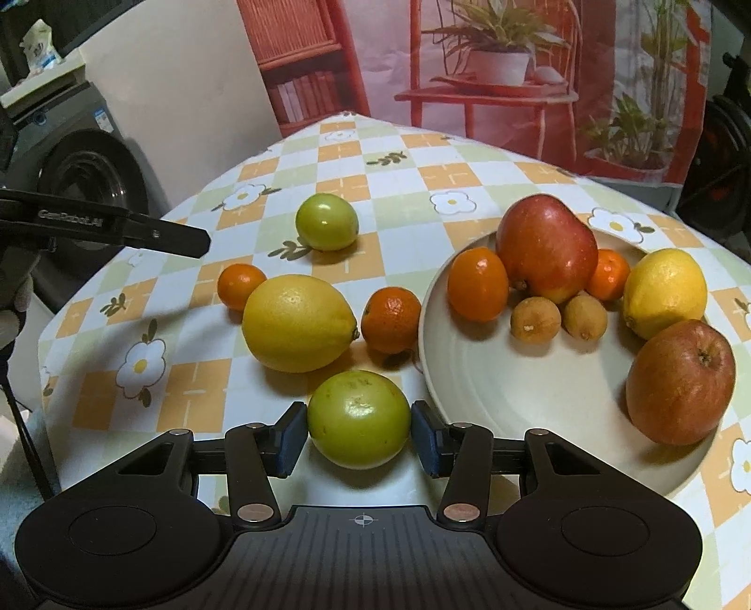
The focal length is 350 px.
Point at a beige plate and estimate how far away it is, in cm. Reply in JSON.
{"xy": [501, 384], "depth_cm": 17.6}
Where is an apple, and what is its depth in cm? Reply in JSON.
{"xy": [546, 248], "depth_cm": 16.7}
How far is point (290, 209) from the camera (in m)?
0.33
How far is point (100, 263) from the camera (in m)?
0.84
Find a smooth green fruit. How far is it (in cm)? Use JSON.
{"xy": [358, 411], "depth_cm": 12.7}
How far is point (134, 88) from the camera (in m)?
0.77
